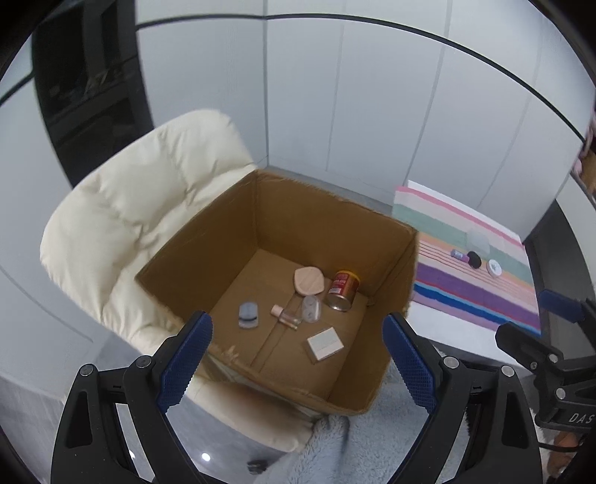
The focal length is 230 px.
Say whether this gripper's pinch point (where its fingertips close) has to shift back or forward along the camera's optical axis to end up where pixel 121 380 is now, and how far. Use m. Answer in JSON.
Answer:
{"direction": "back", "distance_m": 0.076}

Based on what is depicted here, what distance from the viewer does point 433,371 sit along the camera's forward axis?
0.204 ft

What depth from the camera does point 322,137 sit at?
1176mm

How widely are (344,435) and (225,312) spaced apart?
31.1 centimetres

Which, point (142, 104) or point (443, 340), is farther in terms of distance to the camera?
point (142, 104)

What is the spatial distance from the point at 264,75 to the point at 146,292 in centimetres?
130.4

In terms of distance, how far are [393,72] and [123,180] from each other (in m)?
1.10

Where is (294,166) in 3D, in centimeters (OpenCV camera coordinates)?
(-1.6, -56.3, 142.2)

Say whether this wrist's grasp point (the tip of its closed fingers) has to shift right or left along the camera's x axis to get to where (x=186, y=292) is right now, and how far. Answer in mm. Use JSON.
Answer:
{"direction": "left", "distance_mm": 172}

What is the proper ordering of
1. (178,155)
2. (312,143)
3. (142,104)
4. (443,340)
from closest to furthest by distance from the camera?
(443,340)
(178,155)
(142,104)
(312,143)

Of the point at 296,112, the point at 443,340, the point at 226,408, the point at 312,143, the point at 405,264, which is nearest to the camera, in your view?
the point at 226,408

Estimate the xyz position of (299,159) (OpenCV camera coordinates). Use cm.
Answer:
(1.7, -58.4, 136.3)

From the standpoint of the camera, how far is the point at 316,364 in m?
0.38

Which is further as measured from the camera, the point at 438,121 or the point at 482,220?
the point at 438,121

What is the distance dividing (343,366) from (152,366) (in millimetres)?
379

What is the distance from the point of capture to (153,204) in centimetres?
37.3

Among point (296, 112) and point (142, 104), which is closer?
point (142, 104)

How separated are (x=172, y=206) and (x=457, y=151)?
120.0 centimetres

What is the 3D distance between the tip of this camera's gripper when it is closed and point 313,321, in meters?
0.31

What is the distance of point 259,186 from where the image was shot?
39.5 cm

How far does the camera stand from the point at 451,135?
0.80m

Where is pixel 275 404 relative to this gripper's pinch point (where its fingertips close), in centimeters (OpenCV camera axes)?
(-2.9, 17.9, 13.9)

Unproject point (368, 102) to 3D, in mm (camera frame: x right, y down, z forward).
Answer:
(351, -730, 905)

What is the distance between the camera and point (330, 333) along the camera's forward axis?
367mm

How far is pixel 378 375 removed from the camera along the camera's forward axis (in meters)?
0.20

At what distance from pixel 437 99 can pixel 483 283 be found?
0.83 m

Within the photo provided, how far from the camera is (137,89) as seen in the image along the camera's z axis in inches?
18.61
